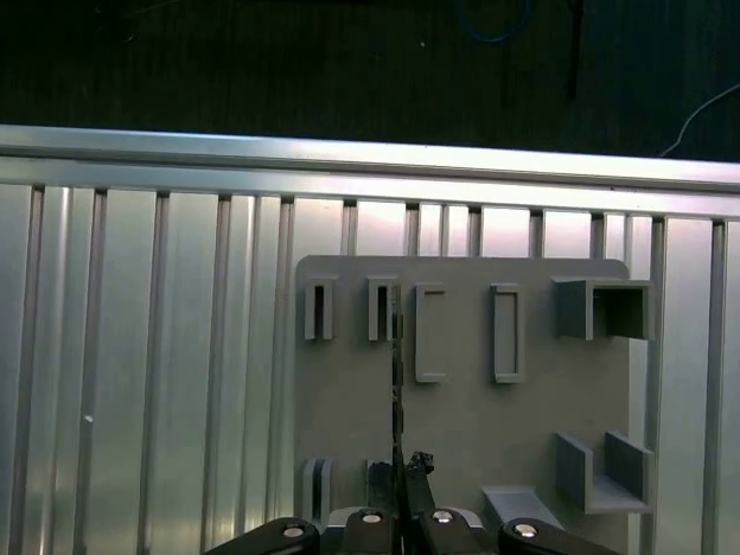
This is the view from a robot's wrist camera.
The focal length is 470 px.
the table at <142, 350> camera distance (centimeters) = 29
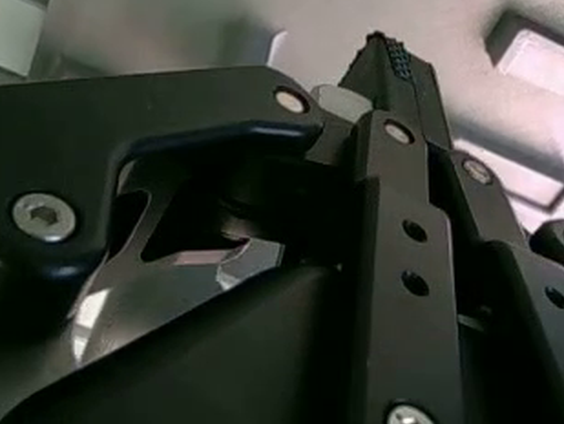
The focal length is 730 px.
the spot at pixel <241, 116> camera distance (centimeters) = 11
